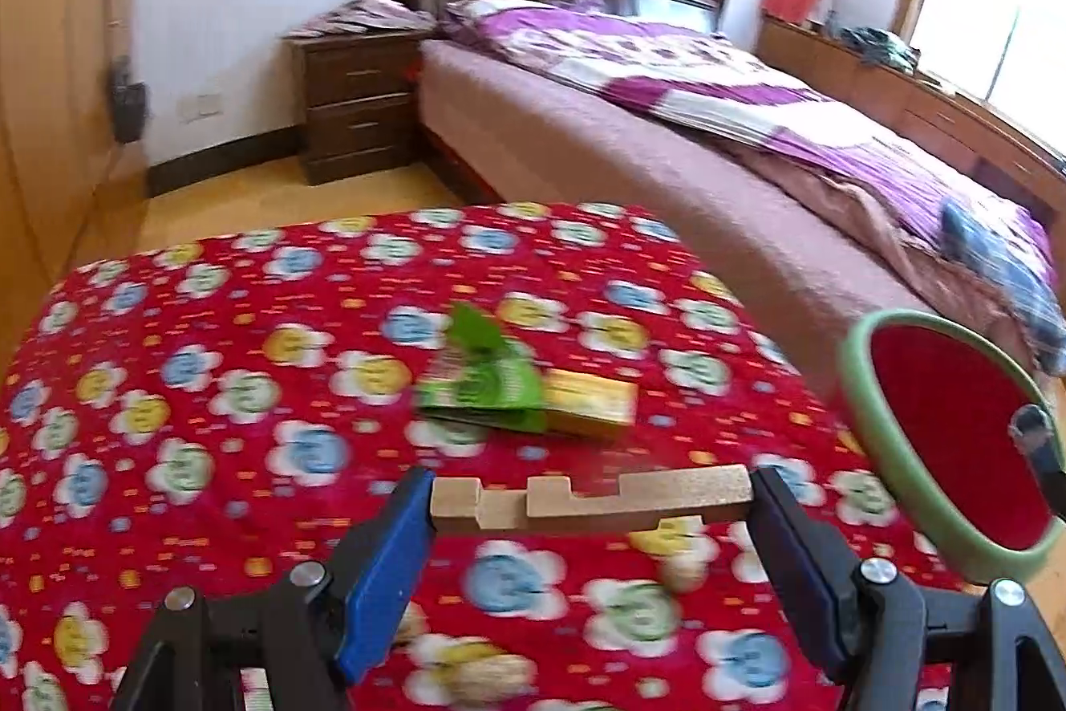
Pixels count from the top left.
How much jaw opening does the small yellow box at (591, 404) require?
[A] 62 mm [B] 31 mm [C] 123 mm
B
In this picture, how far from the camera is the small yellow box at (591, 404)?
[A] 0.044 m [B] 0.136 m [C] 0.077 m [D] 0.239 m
D
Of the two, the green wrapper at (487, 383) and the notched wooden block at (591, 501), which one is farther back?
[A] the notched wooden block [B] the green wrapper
B
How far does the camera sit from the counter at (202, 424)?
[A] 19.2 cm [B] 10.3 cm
A
